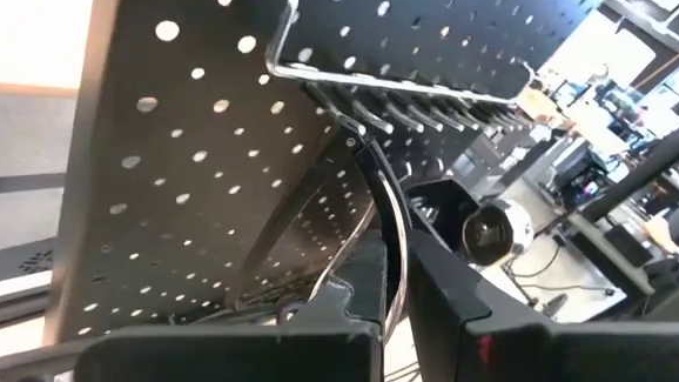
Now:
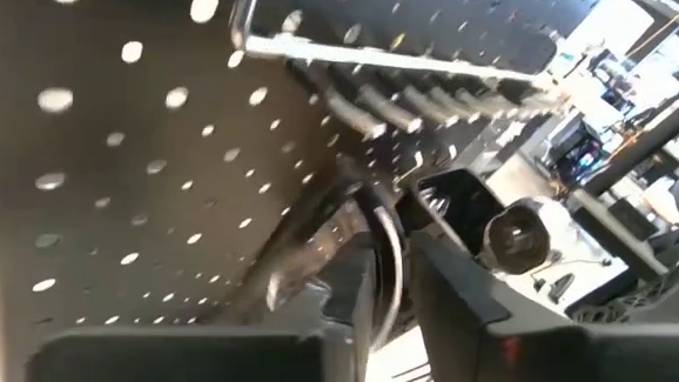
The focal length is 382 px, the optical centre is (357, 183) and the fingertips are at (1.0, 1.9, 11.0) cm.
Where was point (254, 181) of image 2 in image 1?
[269, 176]
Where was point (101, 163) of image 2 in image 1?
[164, 152]
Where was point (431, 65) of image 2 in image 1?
[414, 88]
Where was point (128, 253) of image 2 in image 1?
[169, 228]
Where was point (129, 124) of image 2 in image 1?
[187, 123]
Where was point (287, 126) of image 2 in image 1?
[298, 131]
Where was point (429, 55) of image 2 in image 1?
[412, 81]
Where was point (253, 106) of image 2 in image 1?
[273, 114]
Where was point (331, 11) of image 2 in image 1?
[335, 47]
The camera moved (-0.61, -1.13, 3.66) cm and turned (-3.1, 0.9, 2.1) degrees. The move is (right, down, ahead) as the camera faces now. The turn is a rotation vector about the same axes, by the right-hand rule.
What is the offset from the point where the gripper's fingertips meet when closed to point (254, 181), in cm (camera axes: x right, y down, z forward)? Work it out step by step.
Match in image 1: (269, 176)
Lens distortion: small
With the camera's turn undone = (269, 176) rotated by (3.1, -0.9, -2.1) degrees = (262, 159)
Shift in y = 159 - 181 = -22 px
Pixels from centre = 159 - 183 = -24 px
Depth = (focal length · move down - pixels from centre · move ahead) / shift = (382 · (-1.13) - (-24) · 3.66) / (-22) = (-431.66 - (-87.84)) / (-22) = -343.82 / (-22) = 15.6 cm
Right of the camera = (x - centre x) · depth / focal length = (254 - 357) · 15.6 / 382 = -4.2 cm
Down from the camera = (y - centre y) · depth / focal length = (181 - 183) · 15.6 / 382 = -0.1 cm
Offset = (right, down, depth) - fingertips = (-4.2, -0.1, 15.6) - (1.0, 1.9, 11.0) = (-5.2, -2.0, 4.6) cm
If I closed now, would that point be between the fingertips? no
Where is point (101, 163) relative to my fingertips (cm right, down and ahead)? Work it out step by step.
Match in image 1: (164, 152)
Lens distortion: small
With the camera's turn undone = (164, 152) rotated by (3.1, -0.9, -2.1) degrees = (154, 138)
Shift in x = 154 - 101 = 53 px
Pixels from centre = 154 - 357 = -203 px
Depth = (focal length · move right - pixels from centre · move ahead) / shift = (382 · (-0.61) - (-203) · 3.66) / 53 = (-233.02 - (-742.98)) / 53 = 509.96 / 53 = 9.6 cm
Right of the camera = (x - centre x) · depth / focal length = (101 - 357) · 9.6 / 382 = -6.4 cm
Down from the camera = (y - centre y) · depth / focal length = (163 - 183) · 9.6 / 382 = -0.5 cm
Offset = (right, down, depth) - fingertips = (-6.4, -0.5, 9.6) - (1.0, 1.9, 11.0) = (-7.4, -2.4, -1.4) cm
If I closed now, would that point be between the fingertips? no
